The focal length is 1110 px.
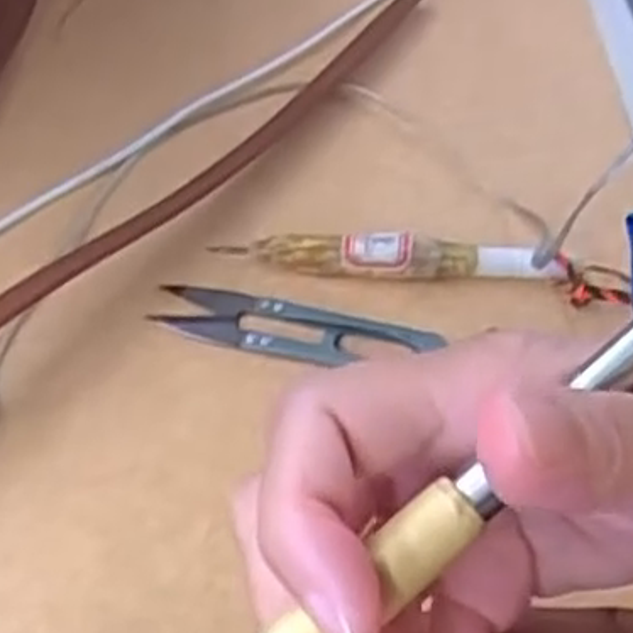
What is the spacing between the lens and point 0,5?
0.45 meters

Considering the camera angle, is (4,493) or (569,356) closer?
(569,356)

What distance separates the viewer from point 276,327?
1.286ft

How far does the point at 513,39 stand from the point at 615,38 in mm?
51

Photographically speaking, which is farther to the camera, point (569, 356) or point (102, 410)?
point (102, 410)

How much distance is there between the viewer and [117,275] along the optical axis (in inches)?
15.56

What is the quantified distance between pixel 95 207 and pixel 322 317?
105 mm

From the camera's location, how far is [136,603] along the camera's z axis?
329 millimetres

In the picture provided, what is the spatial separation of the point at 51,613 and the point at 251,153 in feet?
0.62

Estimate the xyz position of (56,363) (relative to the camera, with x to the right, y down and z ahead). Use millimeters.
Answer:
(-89, 16, 381)

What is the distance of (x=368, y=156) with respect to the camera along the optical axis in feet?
1.46

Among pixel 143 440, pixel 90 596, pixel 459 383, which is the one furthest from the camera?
pixel 143 440

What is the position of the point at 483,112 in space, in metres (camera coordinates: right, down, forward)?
(0.071, -0.086, 0.466)

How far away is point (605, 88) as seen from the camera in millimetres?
501

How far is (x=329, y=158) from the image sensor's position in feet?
1.44

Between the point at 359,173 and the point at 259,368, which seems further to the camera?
the point at 359,173

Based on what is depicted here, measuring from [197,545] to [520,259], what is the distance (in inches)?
6.09

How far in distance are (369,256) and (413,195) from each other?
4.9 centimetres

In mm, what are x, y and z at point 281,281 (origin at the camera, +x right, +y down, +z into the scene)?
(-13, -13, 406)

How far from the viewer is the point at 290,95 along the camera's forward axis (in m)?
0.47

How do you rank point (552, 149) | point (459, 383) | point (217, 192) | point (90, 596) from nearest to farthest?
point (459, 383) < point (90, 596) < point (217, 192) < point (552, 149)

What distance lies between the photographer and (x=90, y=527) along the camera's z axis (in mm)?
342

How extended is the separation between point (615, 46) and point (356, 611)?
1.307ft
